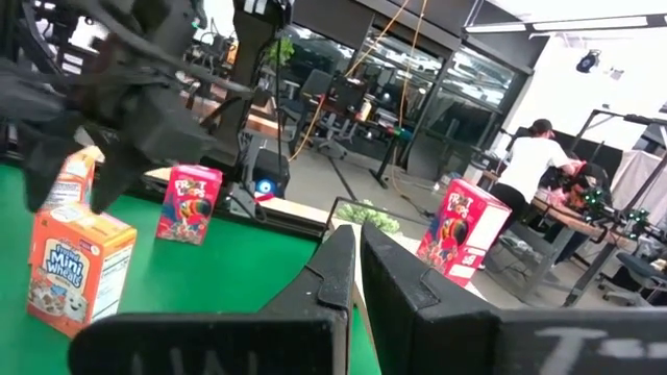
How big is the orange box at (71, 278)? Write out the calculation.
True span ≈ 12.7 cm
Opposite edges: (58, 329), (90, 210)
Apparent span = √((90 - 58)² + (329 - 210)²) = 123 px
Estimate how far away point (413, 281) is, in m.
0.070
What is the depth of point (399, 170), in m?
5.021
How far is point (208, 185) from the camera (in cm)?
52.5
